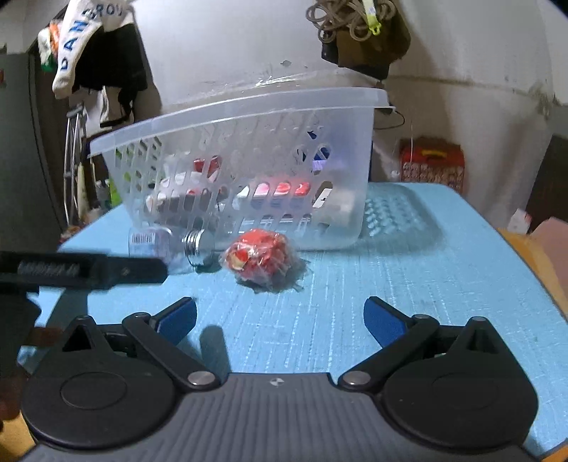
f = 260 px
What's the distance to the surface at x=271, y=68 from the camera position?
88 centimetres
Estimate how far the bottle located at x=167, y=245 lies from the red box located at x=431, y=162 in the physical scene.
95 centimetres
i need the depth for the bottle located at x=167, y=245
21 centimetres
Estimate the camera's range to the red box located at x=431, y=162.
84 centimetres
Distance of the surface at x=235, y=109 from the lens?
16 centimetres
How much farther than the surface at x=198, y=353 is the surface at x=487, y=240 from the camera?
6 centimetres
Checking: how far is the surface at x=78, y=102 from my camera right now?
114 centimetres
